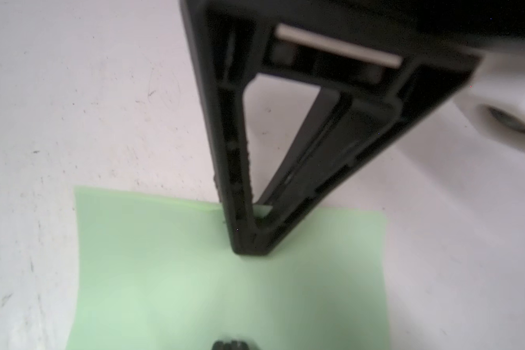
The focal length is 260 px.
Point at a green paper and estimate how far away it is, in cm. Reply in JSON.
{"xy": [171, 294], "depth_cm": 10.2}
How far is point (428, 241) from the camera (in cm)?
12.5
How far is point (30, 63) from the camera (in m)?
0.153
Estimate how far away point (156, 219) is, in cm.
11.3
